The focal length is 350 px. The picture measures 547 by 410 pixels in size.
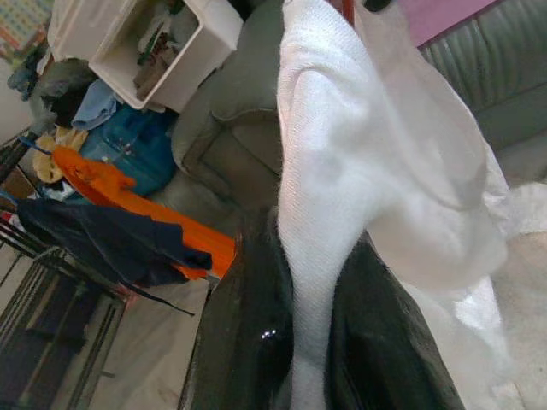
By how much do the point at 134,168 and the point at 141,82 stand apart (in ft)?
0.843

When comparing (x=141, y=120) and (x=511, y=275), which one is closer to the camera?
(x=511, y=275)

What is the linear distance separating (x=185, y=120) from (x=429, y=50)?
24.90 inches

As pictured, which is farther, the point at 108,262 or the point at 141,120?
the point at 141,120

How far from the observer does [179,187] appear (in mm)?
1057

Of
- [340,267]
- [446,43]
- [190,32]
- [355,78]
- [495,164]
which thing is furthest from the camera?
[190,32]

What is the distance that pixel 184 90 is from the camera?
1.032m

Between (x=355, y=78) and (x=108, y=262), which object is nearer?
(x=355, y=78)

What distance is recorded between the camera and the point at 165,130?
1.093 m

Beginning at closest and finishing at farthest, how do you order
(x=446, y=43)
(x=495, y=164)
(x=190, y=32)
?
(x=495, y=164) → (x=446, y=43) → (x=190, y=32)

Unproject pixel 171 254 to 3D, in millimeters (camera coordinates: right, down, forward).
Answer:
(-194, 92, 637)

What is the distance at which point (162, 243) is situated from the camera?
62.5 cm

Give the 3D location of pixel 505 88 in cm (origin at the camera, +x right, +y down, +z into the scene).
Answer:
(46.3, -23.6, 68.7)

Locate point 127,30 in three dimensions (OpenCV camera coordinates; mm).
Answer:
(-453, -536, 1045)

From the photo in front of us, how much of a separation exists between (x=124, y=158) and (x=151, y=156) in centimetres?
7.7

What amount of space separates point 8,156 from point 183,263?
412mm

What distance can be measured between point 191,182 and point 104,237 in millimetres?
428

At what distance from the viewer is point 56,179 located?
3.602ft

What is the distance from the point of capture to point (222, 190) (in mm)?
1060

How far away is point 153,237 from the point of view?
2.012ft

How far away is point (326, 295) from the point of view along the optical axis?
0.205ft

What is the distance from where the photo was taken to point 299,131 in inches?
2.76

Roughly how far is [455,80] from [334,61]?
0.726 m
